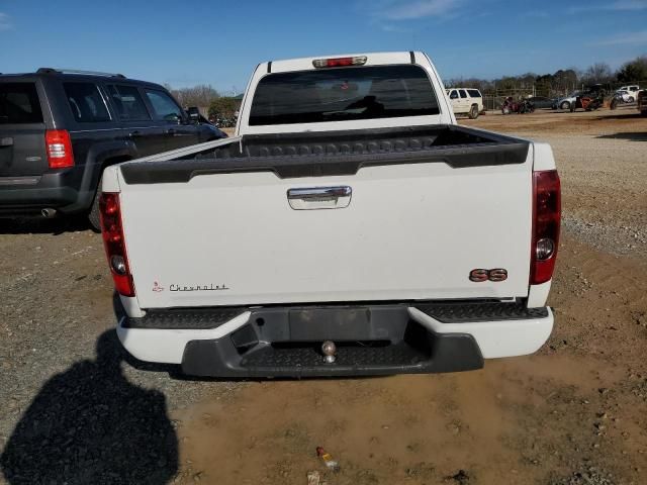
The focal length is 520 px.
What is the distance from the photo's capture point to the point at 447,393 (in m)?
3.15

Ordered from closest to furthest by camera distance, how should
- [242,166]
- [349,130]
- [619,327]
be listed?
[242,166] < [619,327] < [349,130]

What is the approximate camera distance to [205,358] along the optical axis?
2523mm

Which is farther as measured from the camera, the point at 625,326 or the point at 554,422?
the point at 625,326

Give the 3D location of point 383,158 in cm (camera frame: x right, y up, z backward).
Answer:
(27, 37, -230)

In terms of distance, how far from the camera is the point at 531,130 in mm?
24344

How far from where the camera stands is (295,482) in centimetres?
250

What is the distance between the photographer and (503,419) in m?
2.86

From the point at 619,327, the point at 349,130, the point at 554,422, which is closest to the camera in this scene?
the point at 554,422

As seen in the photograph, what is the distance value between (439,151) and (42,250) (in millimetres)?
6087

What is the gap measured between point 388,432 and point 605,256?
3669mm

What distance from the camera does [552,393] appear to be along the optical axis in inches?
121

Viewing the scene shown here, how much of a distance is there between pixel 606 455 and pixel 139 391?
2.70 meters

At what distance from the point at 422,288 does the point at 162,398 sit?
1828 millimetres

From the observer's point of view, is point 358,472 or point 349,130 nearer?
point 358,472

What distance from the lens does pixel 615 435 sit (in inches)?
106

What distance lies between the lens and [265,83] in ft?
15.4

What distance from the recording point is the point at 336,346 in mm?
2646

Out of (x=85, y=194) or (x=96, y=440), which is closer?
(x=96, y=440)

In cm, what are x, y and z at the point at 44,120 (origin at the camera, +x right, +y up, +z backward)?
(-325, 142, -608)

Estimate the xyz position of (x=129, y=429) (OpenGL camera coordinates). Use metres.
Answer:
(-1.10, -1.07, -2.96)

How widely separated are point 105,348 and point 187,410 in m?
1.19

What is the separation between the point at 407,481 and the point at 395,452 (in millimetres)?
213
